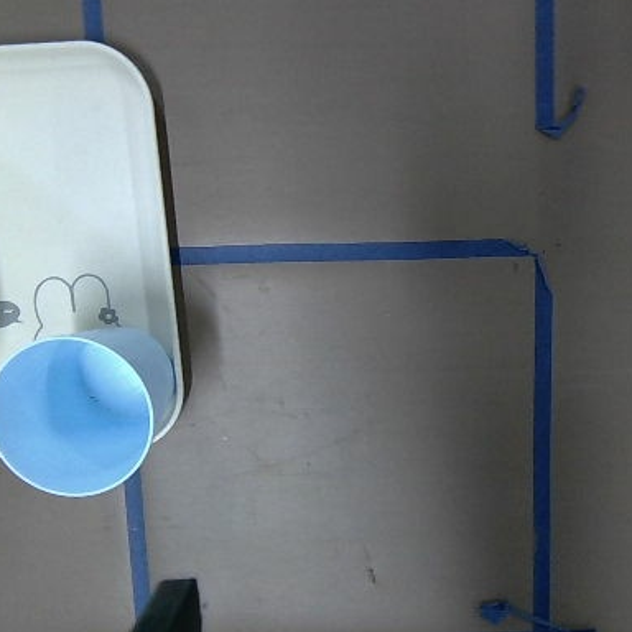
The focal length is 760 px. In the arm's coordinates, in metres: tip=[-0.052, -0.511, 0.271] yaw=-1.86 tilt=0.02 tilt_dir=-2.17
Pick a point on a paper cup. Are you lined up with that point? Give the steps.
Paper cup: pixel (78, 407)
Where the gripper would land: (396, 361)
Error right in the image ≈ -0.176 m
Error up in the image ≈ -0.019 m
Image right, in the arm's axes = (cos(yaw), sin(yaw)) = (cos(-1.86), sin(-1.86)) = (-0.285, -0.958)
Image up, in the arm's axes = (-sin(yaw), cos(yaw)) = (0.958, -0.285)
Move = error right × image right + error up × image up = -0.176 × (-0.285, -0.958) + (-0.019) × (0.958, -0.285) = (0.032, 0.174) m
Goal = tip + move = (-0.052, -0.511) + (0.032, 0.174) = (-0.020, -0.337) m
Distance to move = √(0.032² + 0.174²) = 0.177 m
Lined up (within 0.02 m)? 0.177 ≥ 0.02, so no
